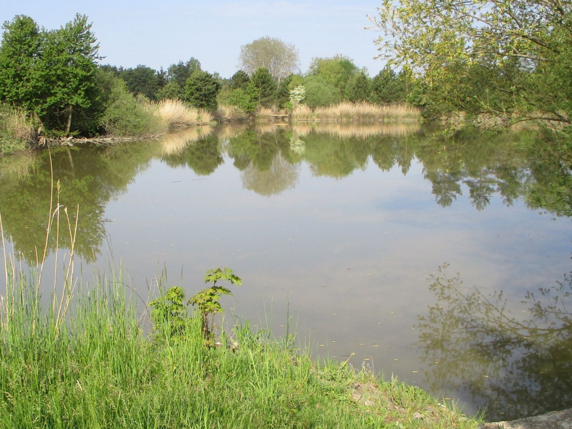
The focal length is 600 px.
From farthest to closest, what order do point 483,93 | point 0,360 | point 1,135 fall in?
point 1,135 > point 483,93 > point 0,360

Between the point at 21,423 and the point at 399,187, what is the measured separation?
1382cm

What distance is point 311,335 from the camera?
5.68 metres

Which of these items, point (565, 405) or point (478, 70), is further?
point (478, 70)

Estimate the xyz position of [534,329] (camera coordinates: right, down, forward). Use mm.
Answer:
(2530, 1182, 6235)

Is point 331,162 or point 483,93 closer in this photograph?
point 483,93

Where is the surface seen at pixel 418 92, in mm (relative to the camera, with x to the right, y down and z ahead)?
(2471, -2295, 11426)

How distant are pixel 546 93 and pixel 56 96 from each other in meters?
22.4

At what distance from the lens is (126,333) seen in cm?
407

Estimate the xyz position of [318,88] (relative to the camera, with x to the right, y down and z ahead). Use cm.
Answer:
(279, -1086, 5213)

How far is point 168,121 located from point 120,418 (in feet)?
120

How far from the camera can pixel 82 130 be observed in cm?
2942

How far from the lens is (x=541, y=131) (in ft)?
28.8

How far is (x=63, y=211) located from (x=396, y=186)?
8.60m

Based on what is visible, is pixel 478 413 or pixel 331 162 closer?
pixel 478 413

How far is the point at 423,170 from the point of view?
62.8 ft

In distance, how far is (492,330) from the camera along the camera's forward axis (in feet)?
20.5

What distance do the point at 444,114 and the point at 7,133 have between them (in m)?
18.2

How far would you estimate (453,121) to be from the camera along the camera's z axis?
36.1ft

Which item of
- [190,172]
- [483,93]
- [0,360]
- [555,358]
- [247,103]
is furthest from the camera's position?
[247,103]

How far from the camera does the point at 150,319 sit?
4438mm

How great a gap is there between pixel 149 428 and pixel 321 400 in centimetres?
130

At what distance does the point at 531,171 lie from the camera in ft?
48.0
